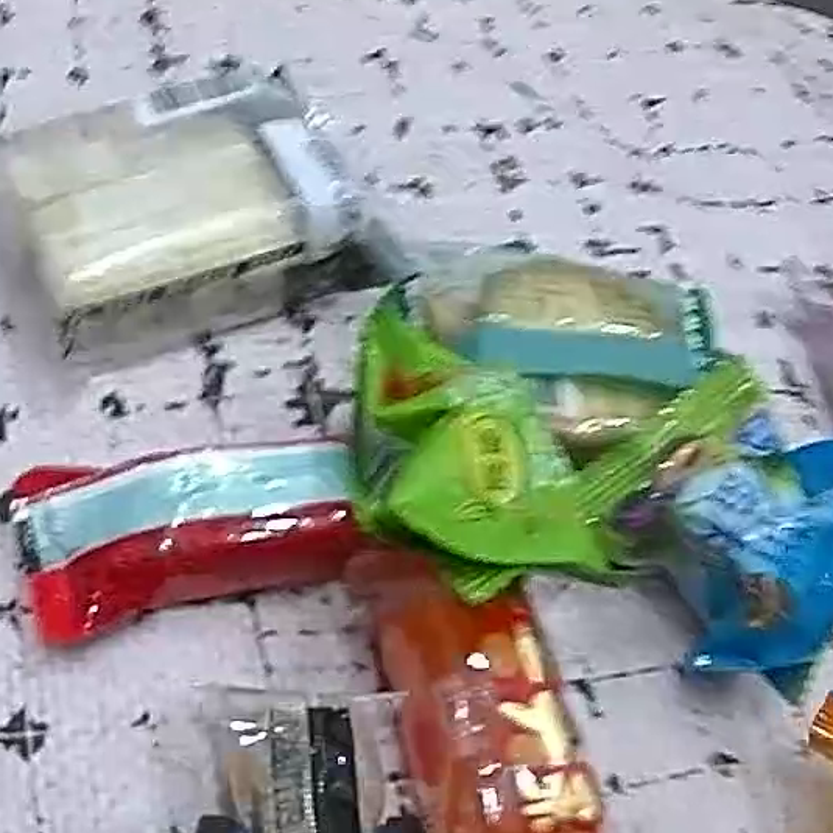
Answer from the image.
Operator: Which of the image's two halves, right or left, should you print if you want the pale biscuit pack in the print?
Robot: left
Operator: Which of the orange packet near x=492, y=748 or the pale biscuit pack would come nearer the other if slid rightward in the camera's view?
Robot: the pale biscuit pack
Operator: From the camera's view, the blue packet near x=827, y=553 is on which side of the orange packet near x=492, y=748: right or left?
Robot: right
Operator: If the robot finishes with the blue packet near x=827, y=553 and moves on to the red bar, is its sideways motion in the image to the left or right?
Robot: left
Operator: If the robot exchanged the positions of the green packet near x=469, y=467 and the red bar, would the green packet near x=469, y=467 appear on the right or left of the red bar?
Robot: left
